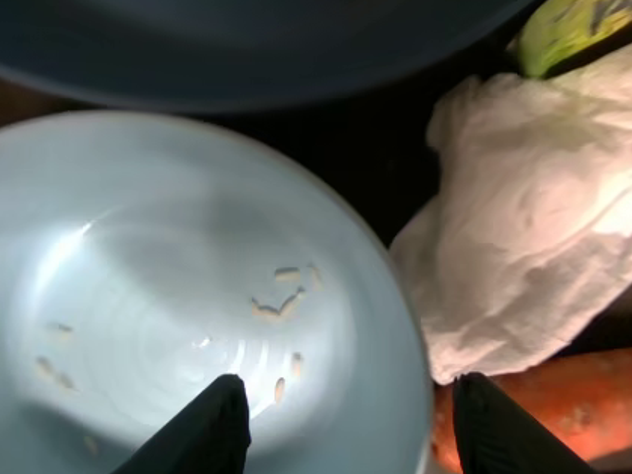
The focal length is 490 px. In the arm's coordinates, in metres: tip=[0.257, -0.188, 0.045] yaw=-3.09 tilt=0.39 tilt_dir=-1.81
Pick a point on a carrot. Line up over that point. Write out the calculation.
Carrot: pixel (611, 399)
Going straight down, the gripper lands at: (330, 335)
Error right in the picture ≈ 0.081 m
Error up in the picture ≈ -0.019 m
Picture right, in the arm's axes = (cos(yaw), sin(yaw)) = (cos(-3.09), sin(-3.09)) = (-0.999, -0.052)
Picture up, in the arm's axes = (-sin(yaw), cos(yaw)) = (0.052, -0.999)
Move = error right · picture right + error up · picture up = 0.081 · (-0.999, -0.052) + (-0.019) · (0.052, -0.999) = (-0.082, 0.015) m
New position = tip + move = (0.257, -0.188) + (-0.082, 0.015) = (0.175, -0.173) m
Distance to move = √((-0.082)² + 0.015²) = 0.083 m
Lined up to begin with (within 0.02 m)? 0.083 ≥ 0.02, so no
